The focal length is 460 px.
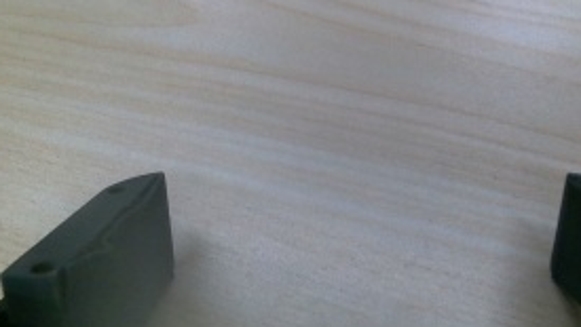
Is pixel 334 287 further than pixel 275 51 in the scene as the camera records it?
No

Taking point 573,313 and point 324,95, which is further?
point 324,95

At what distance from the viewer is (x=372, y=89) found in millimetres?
146

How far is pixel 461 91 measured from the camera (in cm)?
14.3

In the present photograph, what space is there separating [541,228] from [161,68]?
0.13 m

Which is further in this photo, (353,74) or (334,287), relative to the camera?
(353,74)

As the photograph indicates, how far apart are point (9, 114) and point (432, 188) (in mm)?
135

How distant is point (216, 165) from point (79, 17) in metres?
0.08

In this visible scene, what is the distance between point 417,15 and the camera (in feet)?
0.52

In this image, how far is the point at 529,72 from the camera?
0.14m

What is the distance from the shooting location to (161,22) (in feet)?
0.54

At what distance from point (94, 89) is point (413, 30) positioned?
0.11 m

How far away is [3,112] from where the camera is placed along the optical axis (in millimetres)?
154

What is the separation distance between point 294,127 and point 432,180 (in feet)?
0.14

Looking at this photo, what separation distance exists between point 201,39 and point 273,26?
25 millimetres

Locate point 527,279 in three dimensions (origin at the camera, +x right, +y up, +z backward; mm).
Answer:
(63, -31, -117)

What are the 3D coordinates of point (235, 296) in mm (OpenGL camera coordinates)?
(-14, -35, -123)

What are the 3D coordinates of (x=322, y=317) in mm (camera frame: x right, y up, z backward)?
(8, -40, -119)

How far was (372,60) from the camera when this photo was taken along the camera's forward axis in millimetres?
151

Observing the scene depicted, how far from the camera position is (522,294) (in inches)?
4.57

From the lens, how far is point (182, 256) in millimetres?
129
